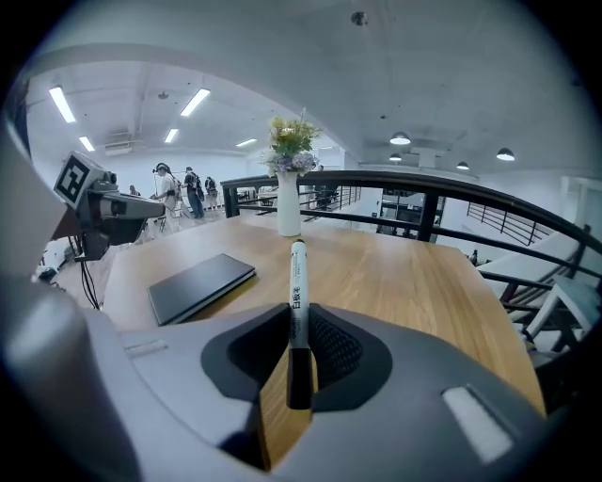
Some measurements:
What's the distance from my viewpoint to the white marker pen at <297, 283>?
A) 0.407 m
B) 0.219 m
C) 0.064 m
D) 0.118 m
D
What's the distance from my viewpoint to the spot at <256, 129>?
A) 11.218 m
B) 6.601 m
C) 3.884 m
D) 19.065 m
C
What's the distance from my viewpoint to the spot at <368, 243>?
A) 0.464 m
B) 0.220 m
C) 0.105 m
A
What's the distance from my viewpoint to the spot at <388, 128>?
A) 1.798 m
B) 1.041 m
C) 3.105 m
C
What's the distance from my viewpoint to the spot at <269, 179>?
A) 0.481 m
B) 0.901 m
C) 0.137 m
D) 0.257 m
B
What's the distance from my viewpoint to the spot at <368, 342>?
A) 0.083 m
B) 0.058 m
B
